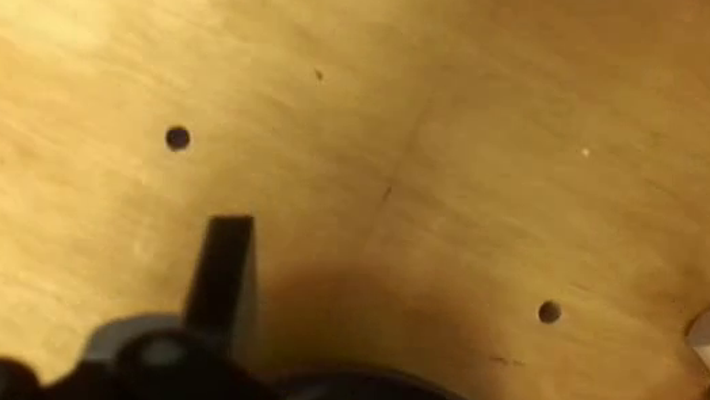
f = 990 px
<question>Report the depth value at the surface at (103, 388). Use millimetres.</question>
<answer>The depth is 114 mm.</answer>
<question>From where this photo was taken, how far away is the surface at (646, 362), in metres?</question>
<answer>Roughly 0.404 m from the viewpoint.</answer>
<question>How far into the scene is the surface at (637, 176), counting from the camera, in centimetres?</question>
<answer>Roughly 39.8 cm.</answer>
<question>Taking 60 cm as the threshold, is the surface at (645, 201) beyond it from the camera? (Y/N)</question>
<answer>N</answer>
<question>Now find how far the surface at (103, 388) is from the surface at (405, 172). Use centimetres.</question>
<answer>Around 27.9 cm.</answer>
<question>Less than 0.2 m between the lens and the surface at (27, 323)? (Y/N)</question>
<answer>N</answer>
